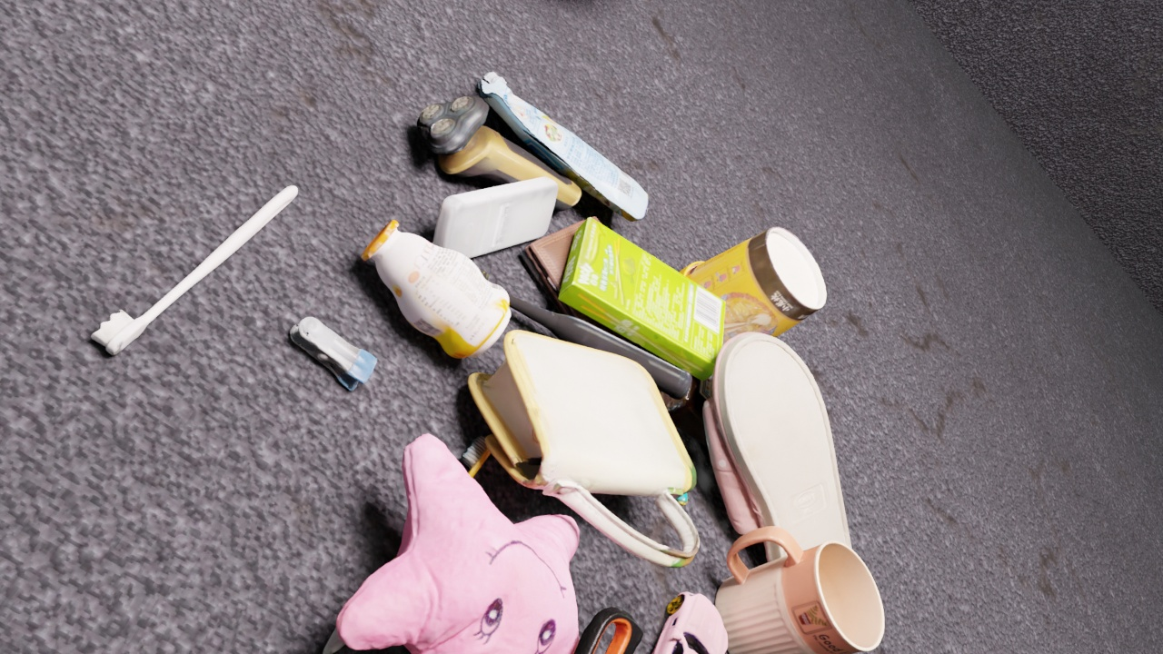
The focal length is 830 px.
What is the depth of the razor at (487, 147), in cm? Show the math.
Edge pixels: (443, 102), (562, 209)
True size across the view ≈ 13.8 cm
Size in the image = √((562 - 443)² + (209 - 102)²) = 160 px
Distance from the camera = focal length · true size / size in the image = 830 · 13.8 / 160 = 71.6 cm
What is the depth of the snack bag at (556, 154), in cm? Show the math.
Edge pixels: (478, 84), (645, 214)
True size across the view ≈ 19.9 cm
Size in the image = √((645 - 478)² + (214 - 84)²) = 212 px
Distance from the camera = focal length · true size / size in the image = 830 · 19.9 / 212 = 77.9 cm
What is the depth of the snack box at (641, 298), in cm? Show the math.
Edge pixels: (568, 255), (722, 344)
True size across the view ≈ 15.5 cm
Size in the image = √((722 - 568)² + (344 - 255)²) = 178 px
Distance from the camera = focal length · true size / size in the image = 830 · 15.5 / 178 = 72.3 cm
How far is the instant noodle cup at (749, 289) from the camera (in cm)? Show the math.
Edge pixels: (724, 339), (823, 277)
True size across the view ≈ 11.9 cm
Size in the image = √((823 - 724)² + (339 - 277)²) = 117 px
Distance from the camera = focal length · true size / size in the image = 830 · 11.9 / 117 = 84.4 cm
